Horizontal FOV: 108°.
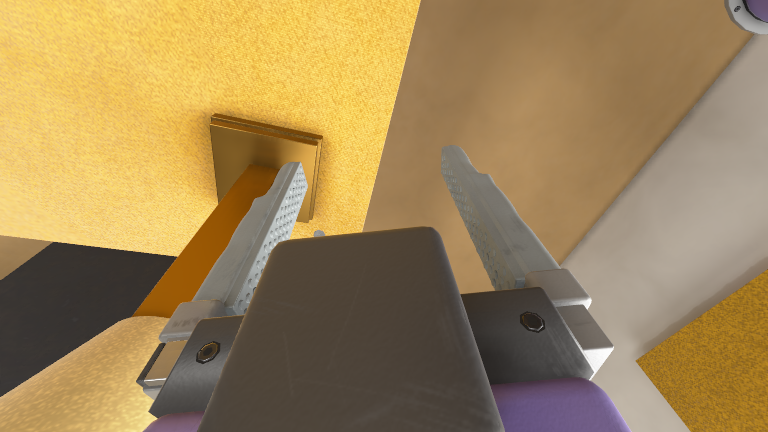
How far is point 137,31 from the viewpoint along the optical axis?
1.240 ft

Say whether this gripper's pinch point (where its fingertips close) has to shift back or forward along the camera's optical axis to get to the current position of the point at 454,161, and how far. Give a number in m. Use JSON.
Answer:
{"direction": "back", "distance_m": 0.023}

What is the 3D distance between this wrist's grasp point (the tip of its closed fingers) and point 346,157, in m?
0.35

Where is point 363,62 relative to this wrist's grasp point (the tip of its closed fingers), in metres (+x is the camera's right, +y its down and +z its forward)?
(-0.024, -0.198, 0.249)

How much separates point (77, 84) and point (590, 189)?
1865mm

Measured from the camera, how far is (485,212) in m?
0.11

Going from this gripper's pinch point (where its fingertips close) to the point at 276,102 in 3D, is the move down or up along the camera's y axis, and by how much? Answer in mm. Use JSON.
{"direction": "up", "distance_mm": 149}

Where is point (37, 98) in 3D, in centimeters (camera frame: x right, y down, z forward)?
(-51.7, -17.5, 41.8)

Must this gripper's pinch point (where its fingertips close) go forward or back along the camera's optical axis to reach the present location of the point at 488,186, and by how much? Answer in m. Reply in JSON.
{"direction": "back", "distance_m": 0.046}

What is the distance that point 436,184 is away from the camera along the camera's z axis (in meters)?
1.40

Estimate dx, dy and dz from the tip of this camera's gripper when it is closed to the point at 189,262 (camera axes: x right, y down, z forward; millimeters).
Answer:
(-188, 76, 115)

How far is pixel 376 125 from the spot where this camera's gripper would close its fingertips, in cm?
32.8

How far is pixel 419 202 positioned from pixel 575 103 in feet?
2.63

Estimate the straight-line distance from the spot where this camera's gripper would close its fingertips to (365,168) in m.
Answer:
0.35

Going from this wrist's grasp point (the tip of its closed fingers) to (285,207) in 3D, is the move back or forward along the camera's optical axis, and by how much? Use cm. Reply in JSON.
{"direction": "back", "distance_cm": 3.7}

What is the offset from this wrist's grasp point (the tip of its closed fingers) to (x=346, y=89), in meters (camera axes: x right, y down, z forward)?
(-0.052, -0.167, 0.269)

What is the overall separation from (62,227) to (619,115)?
1.88 m

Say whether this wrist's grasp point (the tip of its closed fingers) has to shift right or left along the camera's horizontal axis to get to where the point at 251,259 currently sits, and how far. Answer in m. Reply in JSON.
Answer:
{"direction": "left", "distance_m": 0.039}

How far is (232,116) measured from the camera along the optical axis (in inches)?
17.66

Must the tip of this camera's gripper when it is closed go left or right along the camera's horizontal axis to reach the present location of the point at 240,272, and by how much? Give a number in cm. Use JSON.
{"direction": "left", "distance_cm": 4.0}
